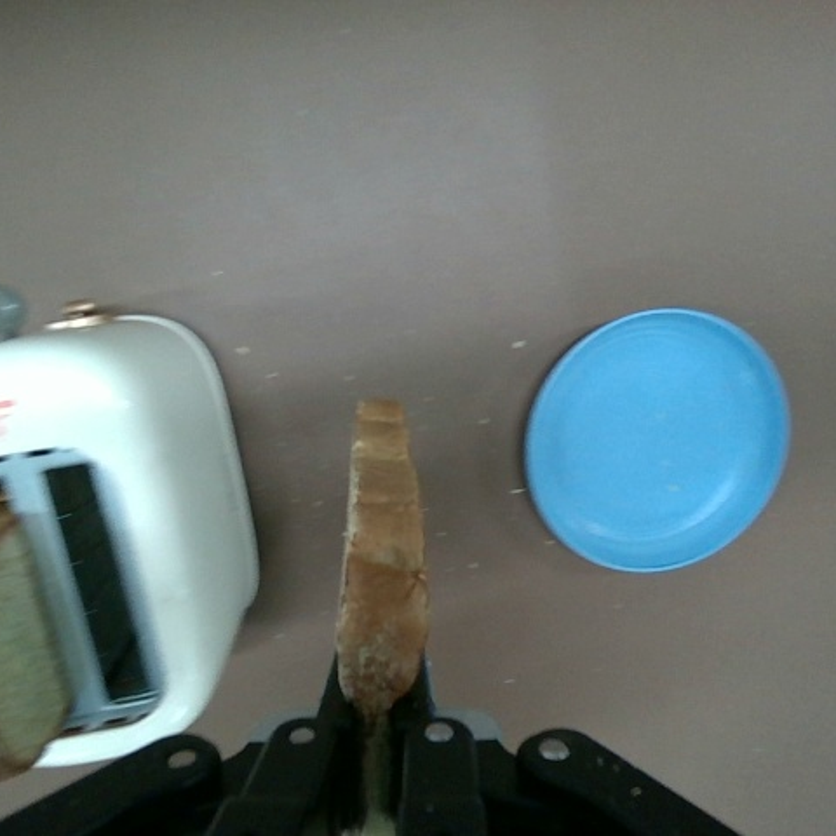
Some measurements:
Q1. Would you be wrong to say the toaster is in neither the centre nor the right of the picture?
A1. no

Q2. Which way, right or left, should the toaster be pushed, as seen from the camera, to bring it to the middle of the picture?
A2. right

